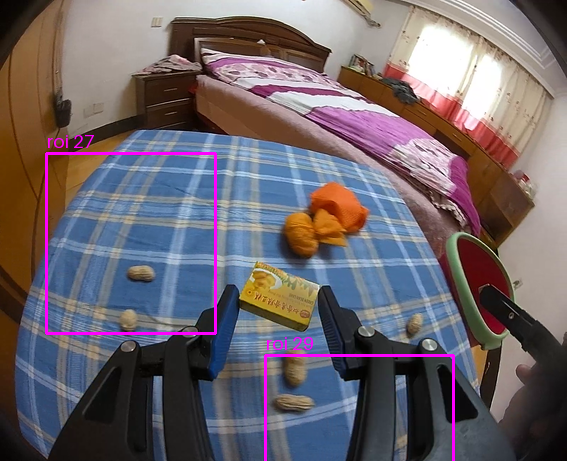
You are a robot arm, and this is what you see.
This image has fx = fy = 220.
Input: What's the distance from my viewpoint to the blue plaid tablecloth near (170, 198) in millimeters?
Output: 245 millimeters.
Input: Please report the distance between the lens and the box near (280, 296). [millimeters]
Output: 113 millimeters.
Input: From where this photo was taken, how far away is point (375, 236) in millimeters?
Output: 297 millimeters.
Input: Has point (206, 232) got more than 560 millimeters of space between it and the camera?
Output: No.
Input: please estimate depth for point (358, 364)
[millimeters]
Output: 61 millimeters.
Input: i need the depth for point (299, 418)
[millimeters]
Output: 127 millimeters.
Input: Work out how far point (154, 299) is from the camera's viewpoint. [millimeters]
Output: 163 millimeters.
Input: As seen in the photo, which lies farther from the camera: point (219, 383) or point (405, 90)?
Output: Point (405, 90).
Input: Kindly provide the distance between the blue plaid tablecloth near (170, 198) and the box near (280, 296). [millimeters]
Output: 205 millimeters.
